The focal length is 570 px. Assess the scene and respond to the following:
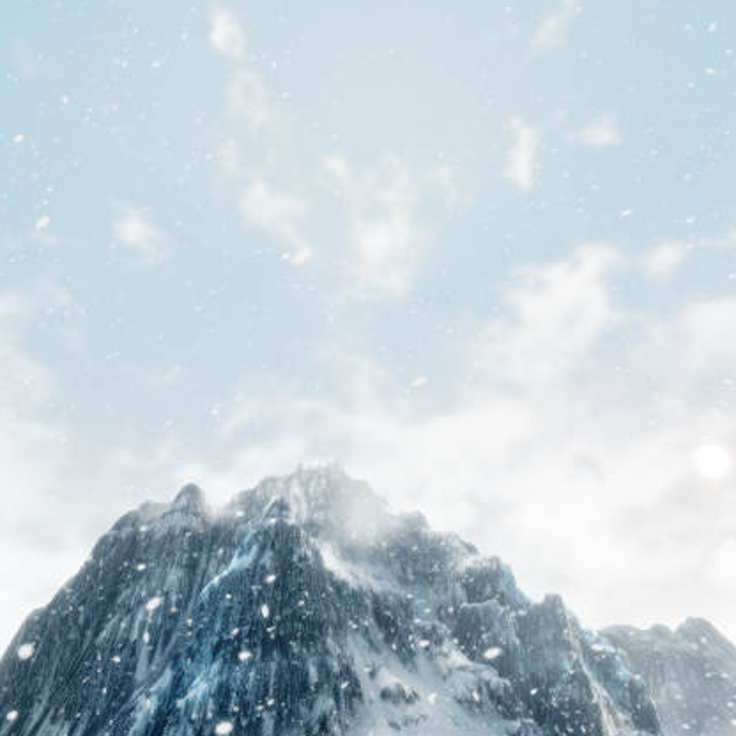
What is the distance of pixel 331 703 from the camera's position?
23.8 metres

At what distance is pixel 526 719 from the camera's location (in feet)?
96.1

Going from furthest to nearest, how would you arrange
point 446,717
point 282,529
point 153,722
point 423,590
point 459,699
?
point 423,590, point 282,529, point 459,699, point 446,717, point 153,722

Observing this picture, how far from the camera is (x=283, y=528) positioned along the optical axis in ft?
117

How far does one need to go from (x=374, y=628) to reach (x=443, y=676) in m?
4.98

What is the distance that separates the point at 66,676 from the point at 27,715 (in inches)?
87.9

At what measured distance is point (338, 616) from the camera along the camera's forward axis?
33713 millimetres

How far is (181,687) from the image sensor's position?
28448mm

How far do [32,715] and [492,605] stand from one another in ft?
87.1

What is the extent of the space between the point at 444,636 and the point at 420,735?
950 centimetres

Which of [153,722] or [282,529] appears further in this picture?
[282,529]

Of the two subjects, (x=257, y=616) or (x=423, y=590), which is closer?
(x=257, y=616)

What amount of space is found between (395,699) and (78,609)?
21.9m

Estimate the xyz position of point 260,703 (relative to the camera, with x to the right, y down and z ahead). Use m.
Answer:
(-4.26, 14.98, 27.29)

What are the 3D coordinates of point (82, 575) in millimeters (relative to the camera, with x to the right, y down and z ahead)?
(-18216, 14166, 42204)

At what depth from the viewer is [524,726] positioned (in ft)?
94.9

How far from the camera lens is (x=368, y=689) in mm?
30011

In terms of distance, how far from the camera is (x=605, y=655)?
37402 mm

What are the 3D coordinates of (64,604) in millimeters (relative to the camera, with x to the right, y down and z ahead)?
(-18508, 15319, 40677)

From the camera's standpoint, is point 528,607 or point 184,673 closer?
point 184,673

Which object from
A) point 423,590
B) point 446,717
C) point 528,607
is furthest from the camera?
point 423,590

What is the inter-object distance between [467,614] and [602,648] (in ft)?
29.9

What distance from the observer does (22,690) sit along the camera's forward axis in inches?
1436
